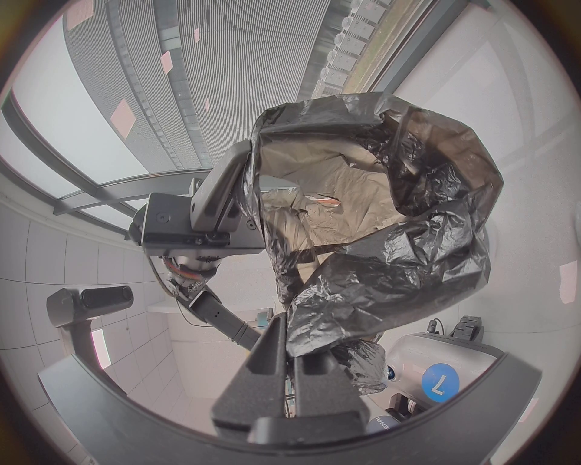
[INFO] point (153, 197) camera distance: 9.5 centimetres
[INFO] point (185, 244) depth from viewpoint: 10.0 centimetres
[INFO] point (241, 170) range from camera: 7.8 centimetres
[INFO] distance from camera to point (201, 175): 103.9 centimetres
